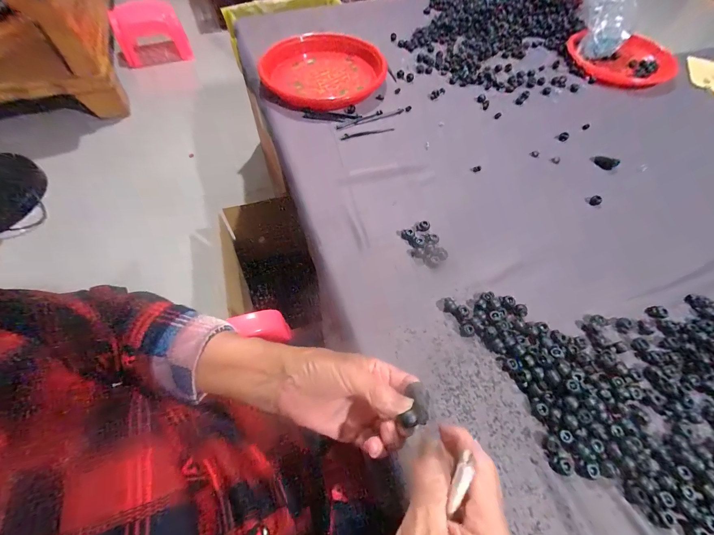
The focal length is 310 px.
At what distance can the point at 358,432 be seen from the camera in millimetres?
260

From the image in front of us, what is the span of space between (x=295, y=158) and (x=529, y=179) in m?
0.434

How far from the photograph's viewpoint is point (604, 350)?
1.182ft

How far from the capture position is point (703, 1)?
57.12 inches

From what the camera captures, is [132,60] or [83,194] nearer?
[83,194]

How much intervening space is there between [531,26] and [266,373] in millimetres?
1023

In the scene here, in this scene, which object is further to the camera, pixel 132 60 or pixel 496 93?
pixel 132 60

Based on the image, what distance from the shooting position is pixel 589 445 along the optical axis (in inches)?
12.12

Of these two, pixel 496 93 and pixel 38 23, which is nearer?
pixel 496 93

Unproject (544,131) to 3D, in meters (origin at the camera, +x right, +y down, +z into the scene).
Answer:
(0.352, -0.256, 0.582)

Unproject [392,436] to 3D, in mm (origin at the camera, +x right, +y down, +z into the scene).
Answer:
(26, 127, 233)

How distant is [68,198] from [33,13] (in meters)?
0.596

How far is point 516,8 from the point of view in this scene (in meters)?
0.800

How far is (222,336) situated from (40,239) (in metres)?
1.326

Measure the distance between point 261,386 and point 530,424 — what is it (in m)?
0.276

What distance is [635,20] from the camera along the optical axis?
5.095 feet

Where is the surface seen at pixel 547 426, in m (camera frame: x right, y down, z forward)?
(0.197, 0.164, 0.319)

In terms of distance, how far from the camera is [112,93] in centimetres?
121.7

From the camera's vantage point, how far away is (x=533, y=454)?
12.25 inches

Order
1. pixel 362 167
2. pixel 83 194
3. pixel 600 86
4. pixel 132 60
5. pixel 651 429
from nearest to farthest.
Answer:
pixel 651 429 → pixel 362 167 → pixel 600 86 → pixel 83 194 → pixel 132 60

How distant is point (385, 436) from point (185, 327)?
0.701 ft

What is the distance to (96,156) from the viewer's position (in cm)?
128.6

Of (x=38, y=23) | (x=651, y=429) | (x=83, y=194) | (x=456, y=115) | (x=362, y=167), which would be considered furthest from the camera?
(x=83, y=194)
